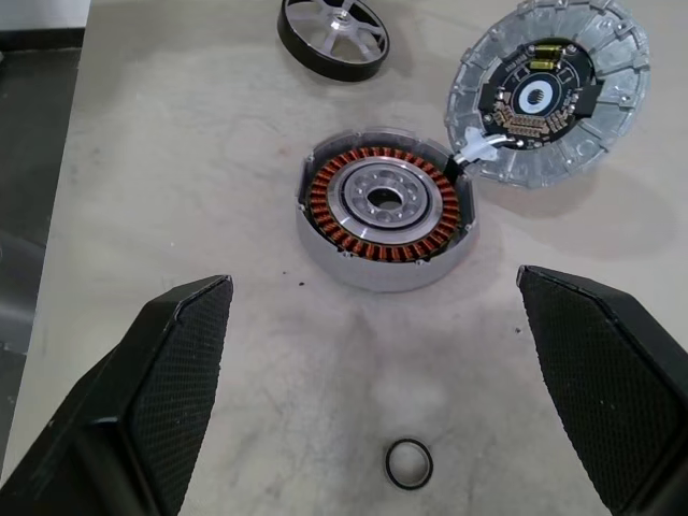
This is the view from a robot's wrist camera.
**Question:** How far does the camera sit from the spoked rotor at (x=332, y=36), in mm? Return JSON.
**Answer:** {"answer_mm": 298}

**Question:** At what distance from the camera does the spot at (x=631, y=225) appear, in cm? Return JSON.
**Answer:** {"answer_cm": 23.8}

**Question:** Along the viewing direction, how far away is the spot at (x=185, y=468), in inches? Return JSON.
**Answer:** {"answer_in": 2.8}

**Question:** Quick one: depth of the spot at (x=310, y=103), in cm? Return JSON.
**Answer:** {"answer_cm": 29.1}

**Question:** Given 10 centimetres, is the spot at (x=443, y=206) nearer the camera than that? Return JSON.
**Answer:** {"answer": false}

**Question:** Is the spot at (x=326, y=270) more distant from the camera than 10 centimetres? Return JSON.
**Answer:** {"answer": true}

